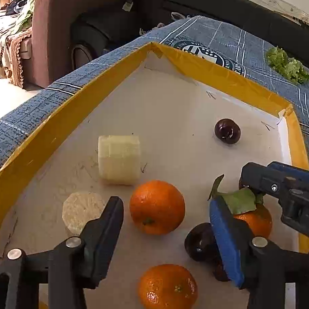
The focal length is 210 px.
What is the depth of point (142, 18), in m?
1.333
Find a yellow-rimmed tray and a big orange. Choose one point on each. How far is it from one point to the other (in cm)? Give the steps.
Yellow-rimmed tray: pixel (292, 135), depth ~ 23.2 cm
Big orange: pixel (157, 207), depth ~ 12.4 cm
Offset across the image ~ 17.3 cm
Depth offset = 23.2 - 12.4 = 10.8 cm
Total distance = sqrt(offset across the image**2 + depth offset**2) = sqrt(17.3**2 + 10.8**2) = 20.4 cm
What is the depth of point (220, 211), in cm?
9.7
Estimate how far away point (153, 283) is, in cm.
9.7
